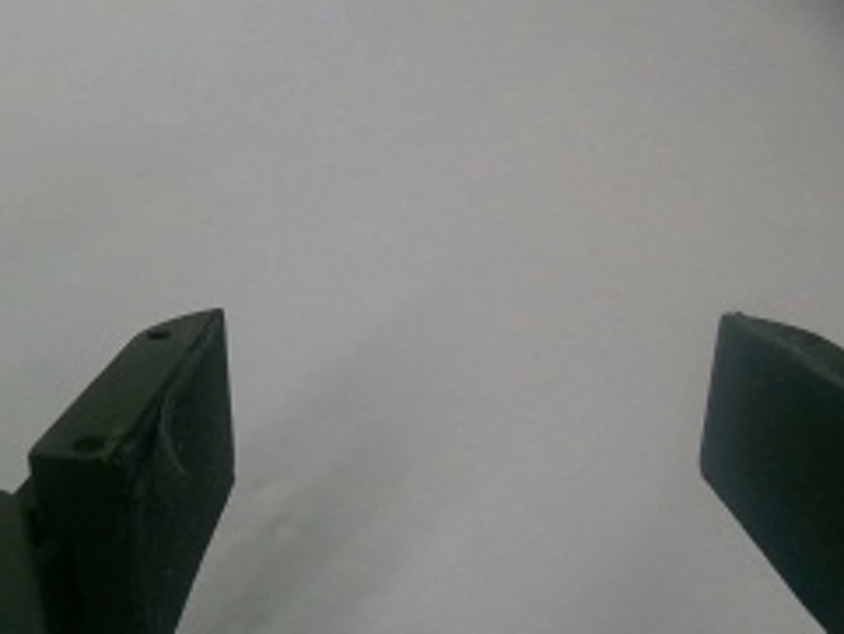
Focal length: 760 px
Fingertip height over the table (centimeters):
6
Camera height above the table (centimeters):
15
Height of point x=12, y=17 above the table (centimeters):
0
